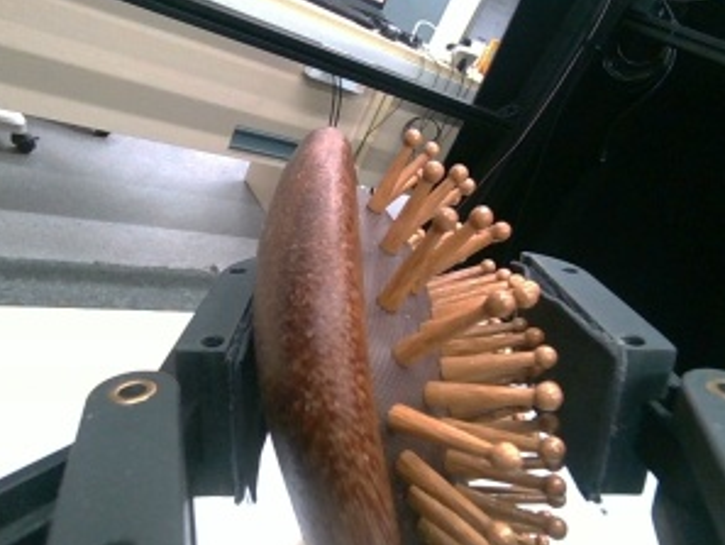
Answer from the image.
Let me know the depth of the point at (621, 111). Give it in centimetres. 130.5 centimetres
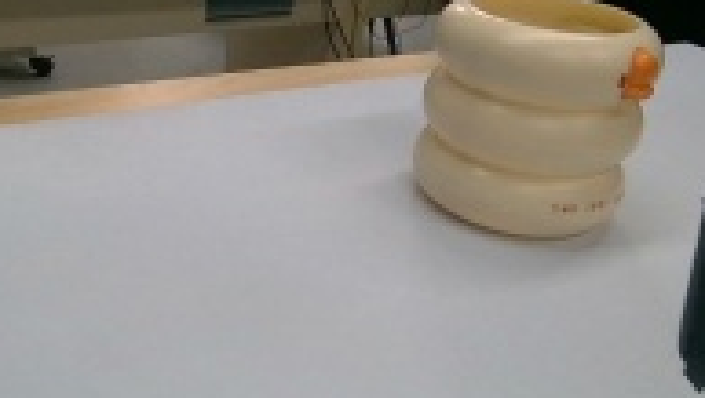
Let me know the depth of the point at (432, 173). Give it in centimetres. 39.9 centimetres
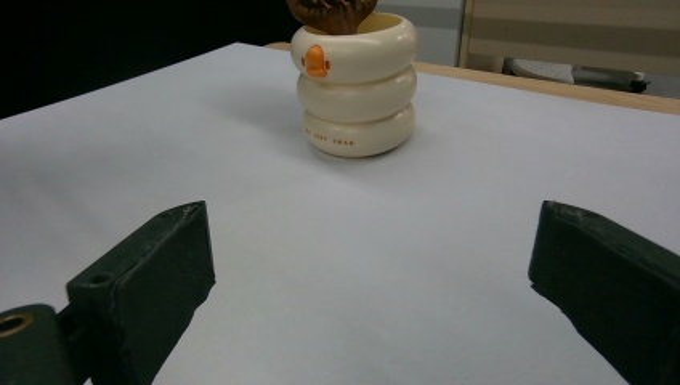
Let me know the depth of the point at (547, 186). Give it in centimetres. 25.1 centimetres
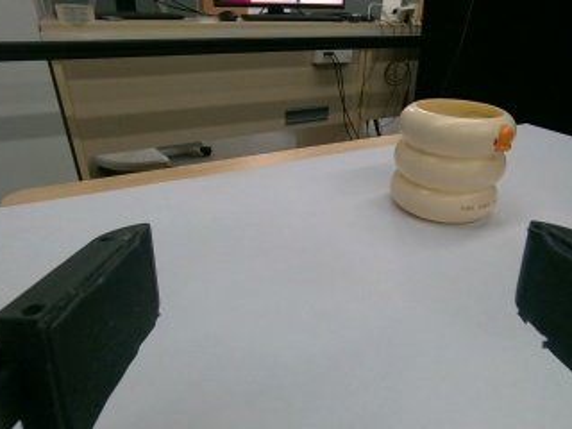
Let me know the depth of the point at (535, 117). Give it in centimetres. 141.0 centimetres
